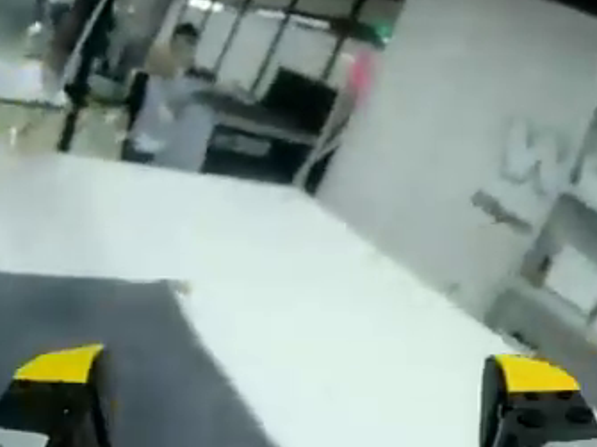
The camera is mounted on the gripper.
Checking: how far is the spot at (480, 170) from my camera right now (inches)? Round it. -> 95 inches, roughly.
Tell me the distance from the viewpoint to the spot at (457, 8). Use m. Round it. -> Close to 2.35 metres.
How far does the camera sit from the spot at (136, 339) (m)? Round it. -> Around 0.40 metres.
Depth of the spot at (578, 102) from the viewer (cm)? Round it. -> It's 193 centimetres away.
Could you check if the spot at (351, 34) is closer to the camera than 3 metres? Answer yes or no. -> no
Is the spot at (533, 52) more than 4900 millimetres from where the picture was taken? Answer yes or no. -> no
